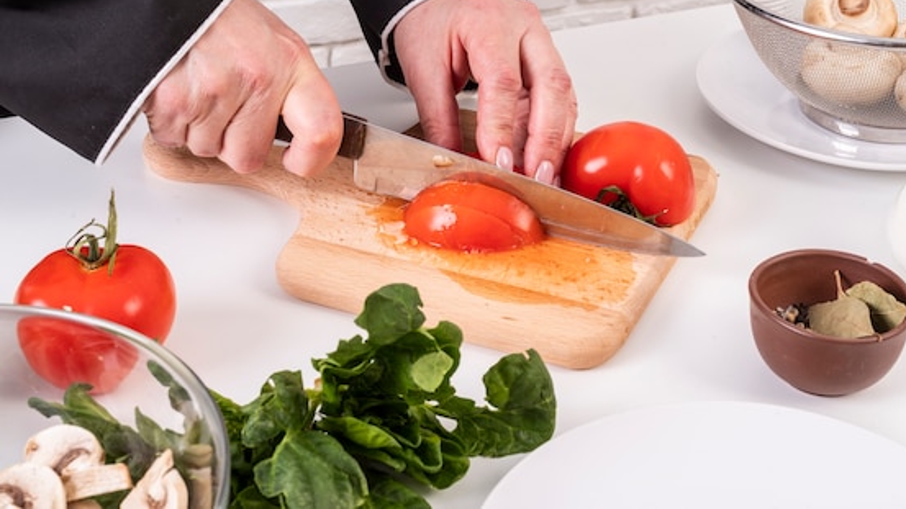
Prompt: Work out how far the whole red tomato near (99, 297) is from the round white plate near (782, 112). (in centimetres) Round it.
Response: It comes to 46 cm.

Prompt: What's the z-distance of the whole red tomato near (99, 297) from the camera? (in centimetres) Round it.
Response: It's about 95 cm away.

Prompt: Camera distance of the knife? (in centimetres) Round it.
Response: I'd estimate 106 cm.

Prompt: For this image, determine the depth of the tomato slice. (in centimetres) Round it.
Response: About 104 cm.

